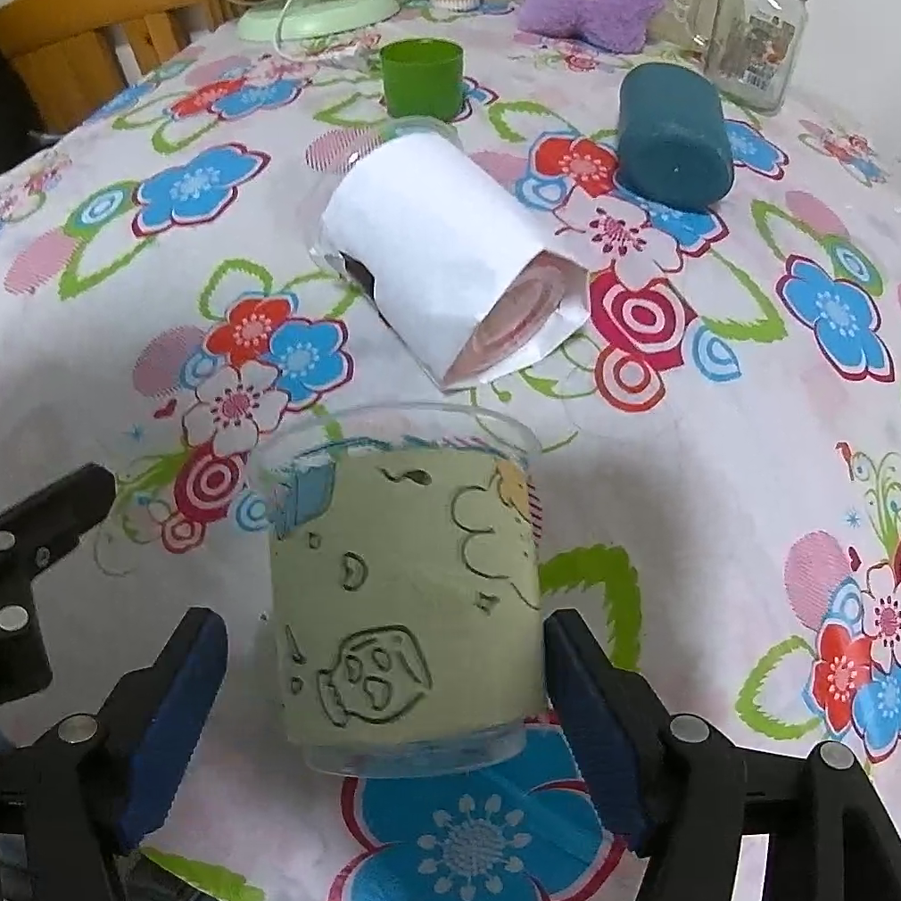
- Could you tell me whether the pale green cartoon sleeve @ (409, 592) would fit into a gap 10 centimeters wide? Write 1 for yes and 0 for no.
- 1
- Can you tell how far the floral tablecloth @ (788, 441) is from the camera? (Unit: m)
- 0.177 meters.
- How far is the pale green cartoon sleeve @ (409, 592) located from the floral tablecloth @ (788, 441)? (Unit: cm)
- 17.9 centimeters.
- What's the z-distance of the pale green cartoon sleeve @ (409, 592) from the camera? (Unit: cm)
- 10.2 centimeters.
